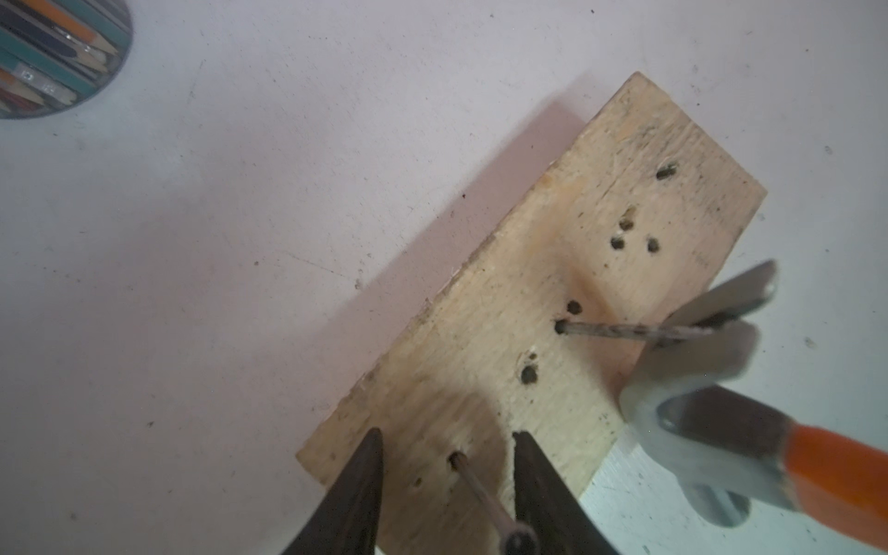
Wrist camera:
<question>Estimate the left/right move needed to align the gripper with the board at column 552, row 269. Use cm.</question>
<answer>3.8 cm right</answer>
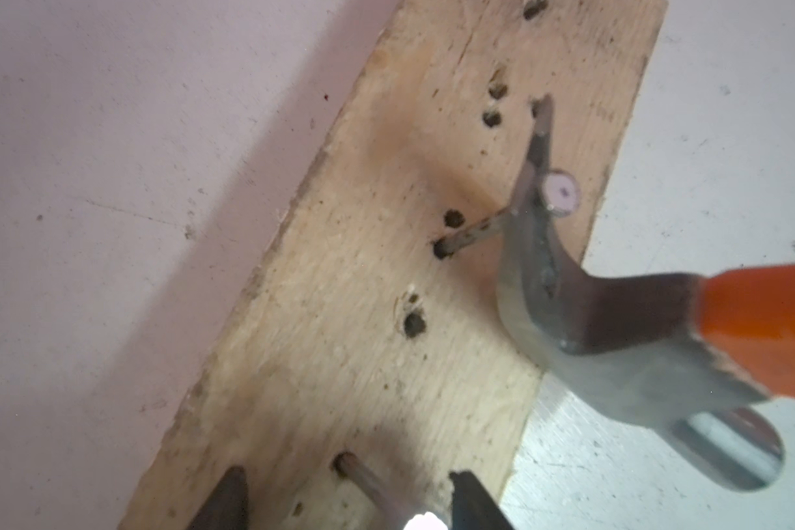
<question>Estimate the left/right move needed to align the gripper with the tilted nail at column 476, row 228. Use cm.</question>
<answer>3.4 cm right</answer>
